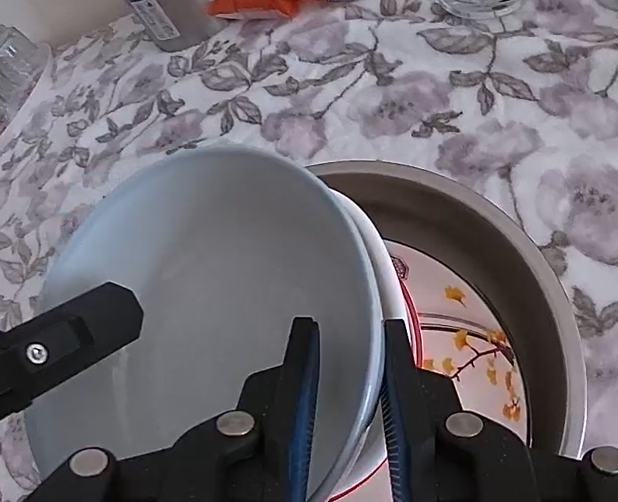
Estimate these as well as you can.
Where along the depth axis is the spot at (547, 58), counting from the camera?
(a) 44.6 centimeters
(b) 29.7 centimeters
(b) 29.7 centimeters
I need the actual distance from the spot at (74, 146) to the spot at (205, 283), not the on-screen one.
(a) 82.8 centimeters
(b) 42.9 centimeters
(b) 42.9 centimeters
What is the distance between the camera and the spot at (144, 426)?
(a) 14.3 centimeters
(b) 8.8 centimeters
(a) 14.3 centimeters
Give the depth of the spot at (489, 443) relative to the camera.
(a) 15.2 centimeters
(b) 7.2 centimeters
(b) 7.2 centimeters
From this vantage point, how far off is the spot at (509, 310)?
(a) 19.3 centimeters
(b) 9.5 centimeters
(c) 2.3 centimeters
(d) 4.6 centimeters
(a) 19.3 centimeters
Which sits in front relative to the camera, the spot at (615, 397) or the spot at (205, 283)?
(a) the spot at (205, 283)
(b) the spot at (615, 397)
(a) the spot at (205, 283)
